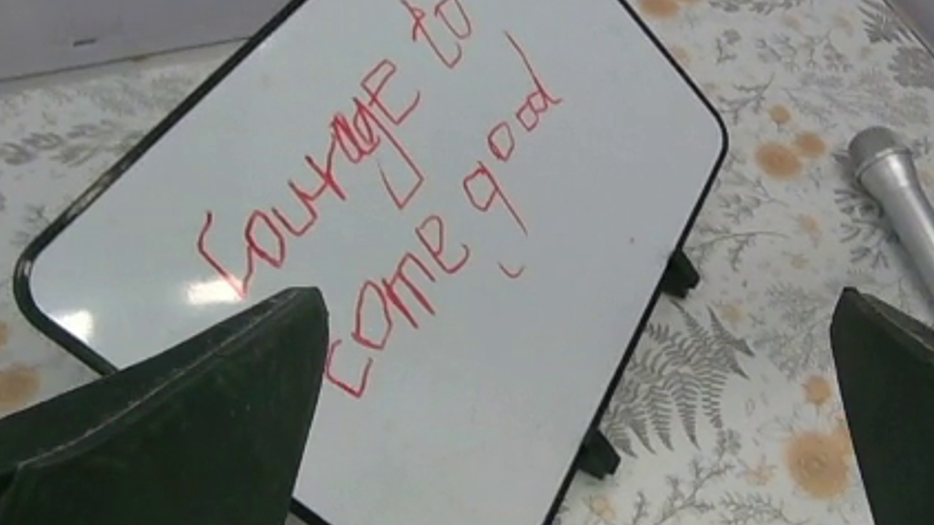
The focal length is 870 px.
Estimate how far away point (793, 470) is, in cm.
57.2
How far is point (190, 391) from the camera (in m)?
0.101
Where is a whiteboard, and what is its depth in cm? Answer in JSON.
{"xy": [630, 184], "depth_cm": 60.5}
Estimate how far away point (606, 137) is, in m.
0.600
